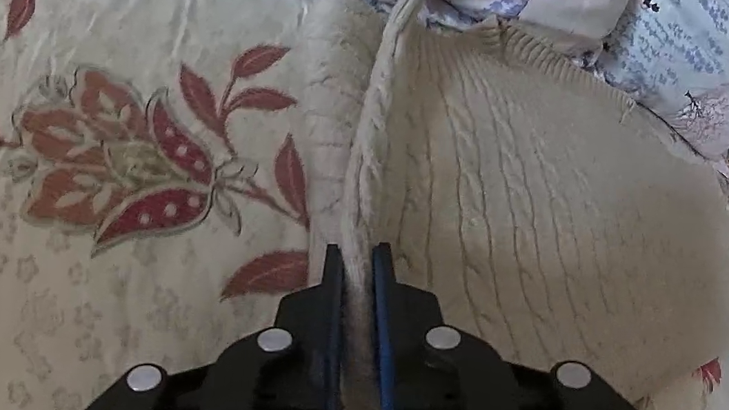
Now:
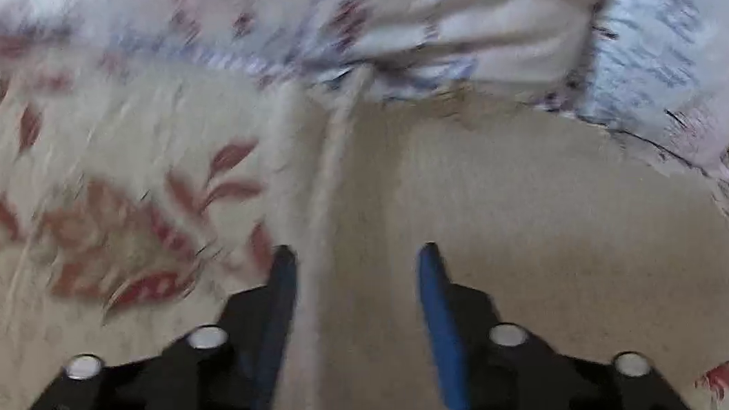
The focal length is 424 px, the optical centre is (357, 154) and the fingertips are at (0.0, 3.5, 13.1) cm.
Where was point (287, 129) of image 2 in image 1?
[331, 36]
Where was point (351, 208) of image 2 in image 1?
[398, 139]
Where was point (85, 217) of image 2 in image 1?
[77, 118]
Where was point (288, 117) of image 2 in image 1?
[334, 22]
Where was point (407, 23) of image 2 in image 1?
out of view
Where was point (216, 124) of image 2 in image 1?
[242, 24]
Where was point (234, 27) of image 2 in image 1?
out of view
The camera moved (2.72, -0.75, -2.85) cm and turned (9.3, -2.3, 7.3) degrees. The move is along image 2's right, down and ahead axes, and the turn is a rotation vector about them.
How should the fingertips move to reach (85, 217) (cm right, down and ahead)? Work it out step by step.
Match in image 1: (77, 118)
Lens distortion: too large to triangulate
Estimated depth: about 16.2 cm
Right of the camera: about -12.3 cm
Down from the camera: about 2.8 cm
From the fingertips = (right, down, depth) - fingertips = (-12.3, 2.8, 16.2) - (0.0, 3.5, 13.1) = (-12.3, -0.7, 3.1) cm
If I closed now, would that point be between the fingertips? no
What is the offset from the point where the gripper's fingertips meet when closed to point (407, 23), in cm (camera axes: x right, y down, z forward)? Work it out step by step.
Match in image 1: out of view, so can't triangulate
Estimated depth: about 26.2 cm
Right of the camera: about 3.2 cm
Down from the camera: about -8.4 cm
From the fingertips = (right, down, depth) - fingertips = (3.2, -8.4, 26.2) - (0.0, 3.5, 13.1) = (3.2, -11.9, 13.1) cm
If I closed now, would that point be between the fingertips? no
